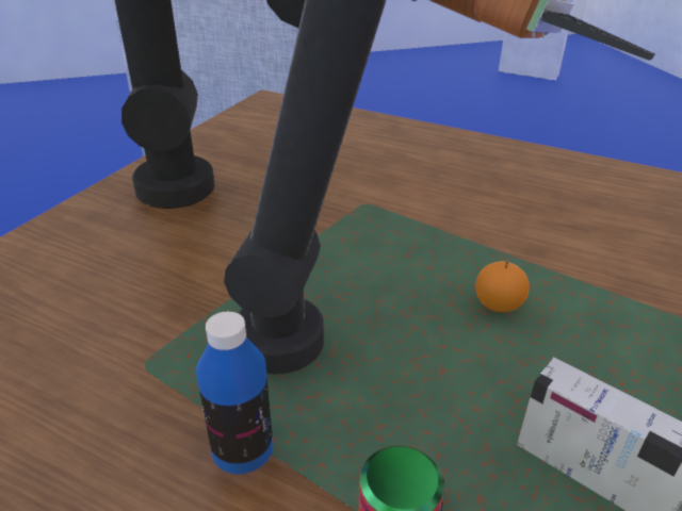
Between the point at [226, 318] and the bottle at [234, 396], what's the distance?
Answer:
Roughly 62 millimetres
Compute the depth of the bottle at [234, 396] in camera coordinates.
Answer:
Roughly 474 millimetres
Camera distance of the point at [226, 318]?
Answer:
Roughly 471 millimetres
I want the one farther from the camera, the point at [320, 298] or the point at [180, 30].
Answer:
The point at [180, 30]
